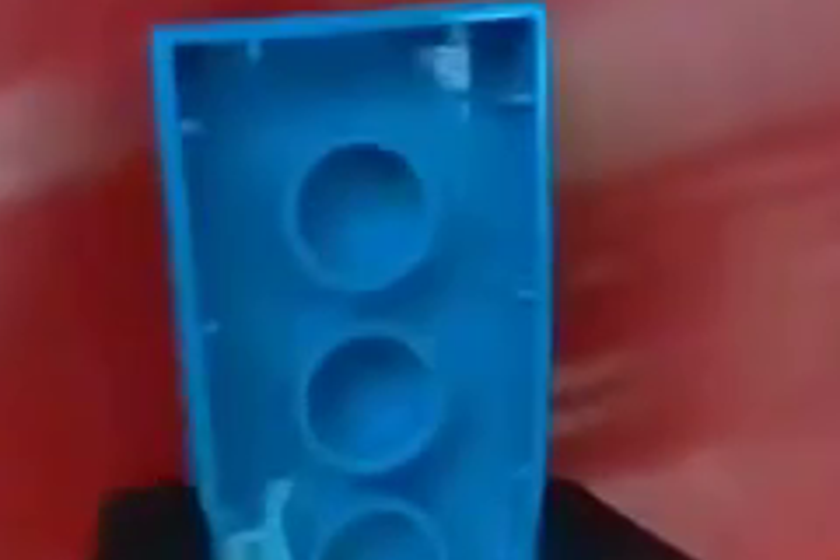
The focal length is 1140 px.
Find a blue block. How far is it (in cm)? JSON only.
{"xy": [355, 145], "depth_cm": 8.7}
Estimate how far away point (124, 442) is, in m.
0.10
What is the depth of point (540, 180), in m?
0.09
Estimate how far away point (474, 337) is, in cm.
9.3
